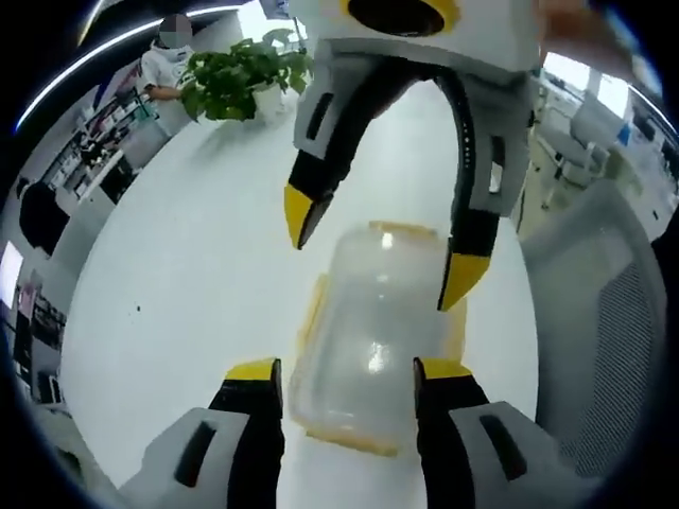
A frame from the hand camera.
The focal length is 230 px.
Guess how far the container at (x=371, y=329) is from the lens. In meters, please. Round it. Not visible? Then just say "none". 0.22 m
